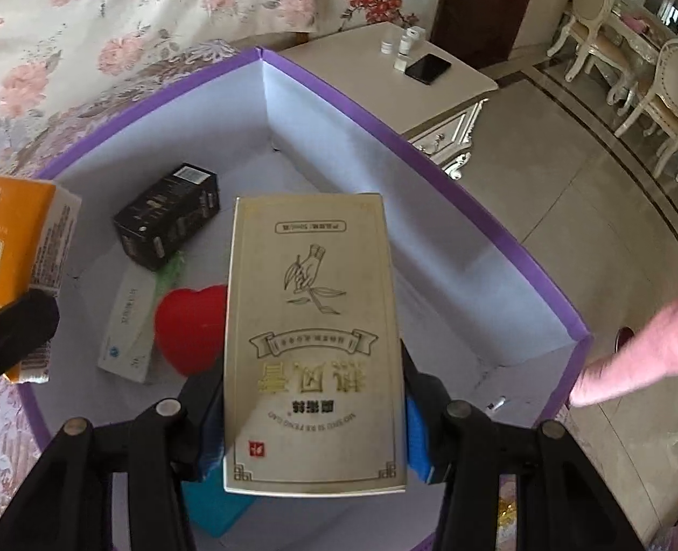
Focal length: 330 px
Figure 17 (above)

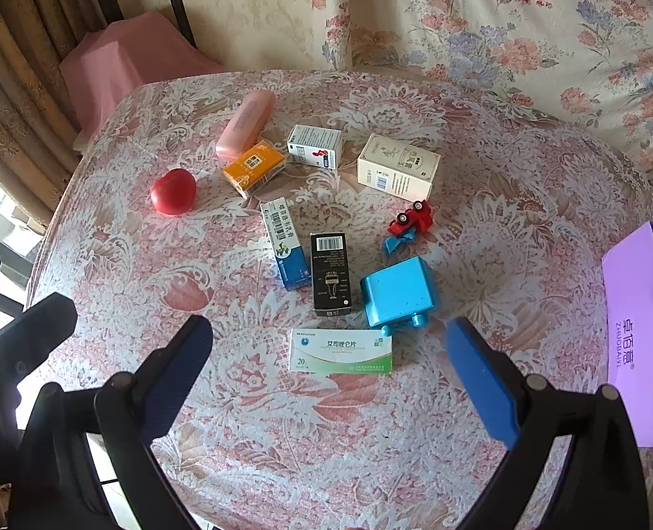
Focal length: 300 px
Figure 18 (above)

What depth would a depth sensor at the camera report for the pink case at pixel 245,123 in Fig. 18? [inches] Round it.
16

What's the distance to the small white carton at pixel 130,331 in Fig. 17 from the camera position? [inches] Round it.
8

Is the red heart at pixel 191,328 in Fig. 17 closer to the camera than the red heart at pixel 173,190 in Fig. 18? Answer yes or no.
yes

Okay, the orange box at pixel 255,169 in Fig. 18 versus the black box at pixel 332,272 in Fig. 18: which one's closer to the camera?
black box

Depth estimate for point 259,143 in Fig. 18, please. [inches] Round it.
15

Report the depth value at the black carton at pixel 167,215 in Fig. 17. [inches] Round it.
8

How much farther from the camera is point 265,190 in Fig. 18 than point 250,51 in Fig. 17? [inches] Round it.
8

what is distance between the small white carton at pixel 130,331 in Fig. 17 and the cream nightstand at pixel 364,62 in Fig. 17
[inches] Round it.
34

